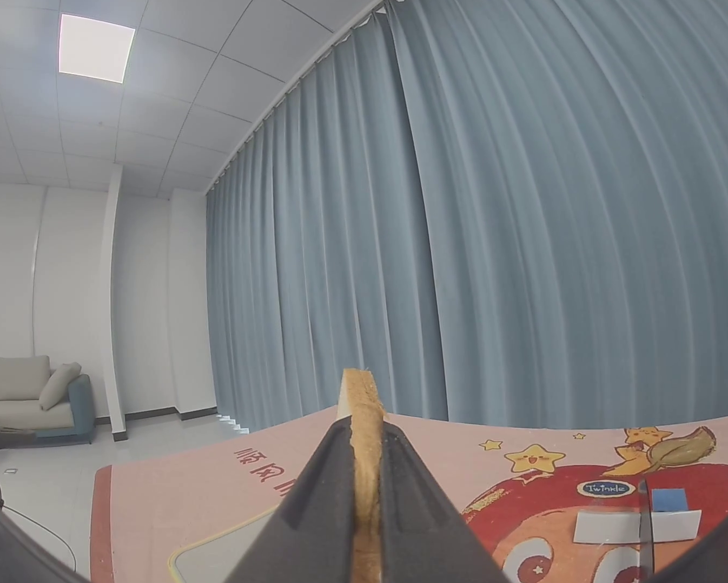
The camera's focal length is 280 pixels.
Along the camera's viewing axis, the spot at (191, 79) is 5 feet out.
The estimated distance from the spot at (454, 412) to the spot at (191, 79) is 9 feet.
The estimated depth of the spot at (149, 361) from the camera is 9 feet.
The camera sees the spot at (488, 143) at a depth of 3 feet.
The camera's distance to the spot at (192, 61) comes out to 5 feet.
